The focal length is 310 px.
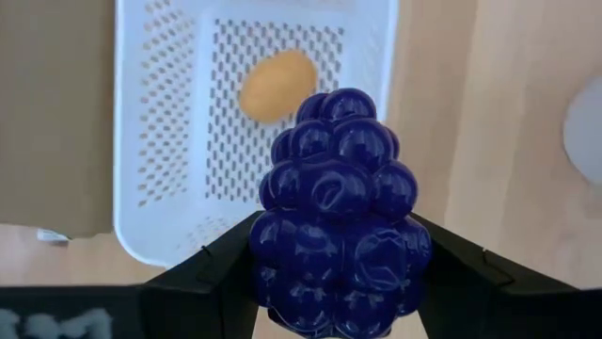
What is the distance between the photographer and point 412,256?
0.075 metres

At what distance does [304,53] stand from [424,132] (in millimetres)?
113

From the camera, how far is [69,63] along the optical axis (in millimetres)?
236

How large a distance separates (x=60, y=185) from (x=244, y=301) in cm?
24.3

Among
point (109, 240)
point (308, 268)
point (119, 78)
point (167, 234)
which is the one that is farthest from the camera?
point (109, 240)

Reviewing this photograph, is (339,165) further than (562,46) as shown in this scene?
No

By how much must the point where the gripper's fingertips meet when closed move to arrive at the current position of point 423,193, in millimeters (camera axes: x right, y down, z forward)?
(87, 0, 135)

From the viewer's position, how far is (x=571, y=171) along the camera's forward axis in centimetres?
23.3

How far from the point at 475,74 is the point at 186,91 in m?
0.223

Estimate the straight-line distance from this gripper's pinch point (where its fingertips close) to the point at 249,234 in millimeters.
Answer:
38

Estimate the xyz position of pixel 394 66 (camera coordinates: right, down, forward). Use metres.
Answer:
(0.072, -0.080, 0.235)

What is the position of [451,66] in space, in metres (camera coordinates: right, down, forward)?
(0.115, -0.080, 0.232)

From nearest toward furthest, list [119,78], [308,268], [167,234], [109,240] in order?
[308,268]
[119,78]
[167,234]
[109,240]

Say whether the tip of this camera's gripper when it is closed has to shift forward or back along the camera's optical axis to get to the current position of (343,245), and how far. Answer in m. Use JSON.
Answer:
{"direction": "back", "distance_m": 0.041}

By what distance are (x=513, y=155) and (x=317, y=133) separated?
22.6 centimetres

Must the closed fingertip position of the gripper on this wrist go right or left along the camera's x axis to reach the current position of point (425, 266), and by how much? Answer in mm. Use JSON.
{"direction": "right", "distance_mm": 21}

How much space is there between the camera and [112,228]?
10.47 inches

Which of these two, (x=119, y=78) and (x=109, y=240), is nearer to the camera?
(x=119, y=78)

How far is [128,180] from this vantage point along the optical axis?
0.191 m

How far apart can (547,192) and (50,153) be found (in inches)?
15.50

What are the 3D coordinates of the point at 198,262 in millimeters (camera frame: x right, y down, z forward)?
(-23, 20, 67)

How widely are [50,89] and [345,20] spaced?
0.237 meters

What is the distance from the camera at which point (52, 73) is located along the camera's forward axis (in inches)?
9.38

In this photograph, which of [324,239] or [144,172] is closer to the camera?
[324,239]

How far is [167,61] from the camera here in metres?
0.208

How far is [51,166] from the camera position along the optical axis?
24.0 centimetres

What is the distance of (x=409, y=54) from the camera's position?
23.3 centimetres
